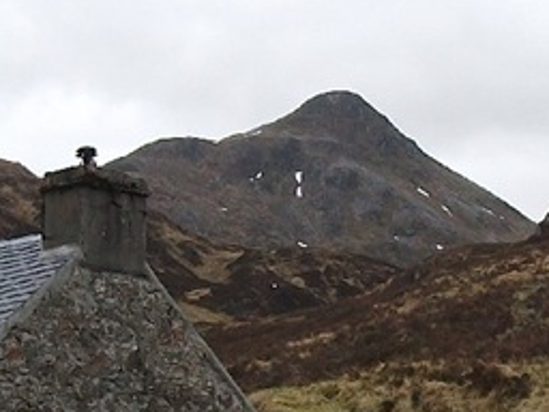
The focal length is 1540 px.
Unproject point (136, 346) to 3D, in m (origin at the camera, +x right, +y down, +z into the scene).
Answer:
(-1.95, 1.98, 21.56)

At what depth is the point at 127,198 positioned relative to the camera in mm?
22200

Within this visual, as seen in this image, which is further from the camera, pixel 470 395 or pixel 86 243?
pixel 470 395

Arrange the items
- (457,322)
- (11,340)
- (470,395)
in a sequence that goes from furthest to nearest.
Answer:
(457,322)
(470,395)
(11,340)

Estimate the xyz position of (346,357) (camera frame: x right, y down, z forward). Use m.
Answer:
(1.65, 3.49, 35.64)

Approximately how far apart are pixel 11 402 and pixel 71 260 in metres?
2.32

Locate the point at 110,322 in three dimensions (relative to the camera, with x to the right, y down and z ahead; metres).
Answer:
(-2.28, 1.63, 21.30)

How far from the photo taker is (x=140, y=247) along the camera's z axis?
22.1 metres

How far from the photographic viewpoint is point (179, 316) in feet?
73.6

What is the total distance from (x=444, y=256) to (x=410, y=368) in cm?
2005

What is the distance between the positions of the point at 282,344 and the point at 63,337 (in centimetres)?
2155

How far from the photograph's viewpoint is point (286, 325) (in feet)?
154

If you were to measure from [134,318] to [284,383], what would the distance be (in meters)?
13.4

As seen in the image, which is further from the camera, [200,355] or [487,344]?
[487,344]

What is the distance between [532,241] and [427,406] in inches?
920

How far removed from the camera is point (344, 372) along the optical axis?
33.6 meters

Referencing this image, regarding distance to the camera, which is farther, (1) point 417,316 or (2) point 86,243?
(1) point 417,316

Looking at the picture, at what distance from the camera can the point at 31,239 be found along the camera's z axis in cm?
2294

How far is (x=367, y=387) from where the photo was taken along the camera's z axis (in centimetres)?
3065

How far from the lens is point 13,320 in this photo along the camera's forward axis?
19883mm

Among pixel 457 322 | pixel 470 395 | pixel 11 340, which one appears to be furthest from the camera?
pixel 457 322

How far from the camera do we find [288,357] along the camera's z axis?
127 ft

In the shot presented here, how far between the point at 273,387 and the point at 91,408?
14091 millimetres
